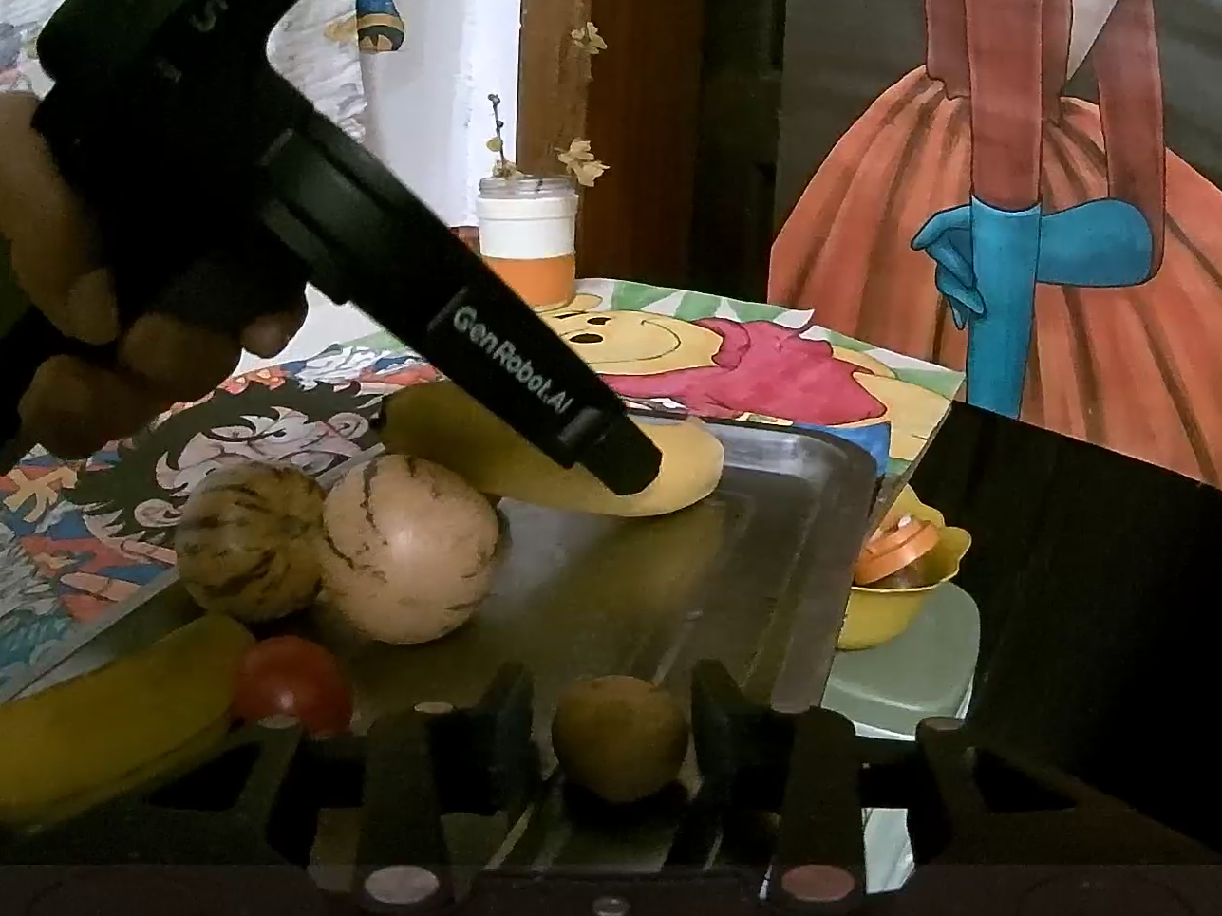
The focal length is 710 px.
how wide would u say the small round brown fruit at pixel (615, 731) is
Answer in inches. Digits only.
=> 1.1
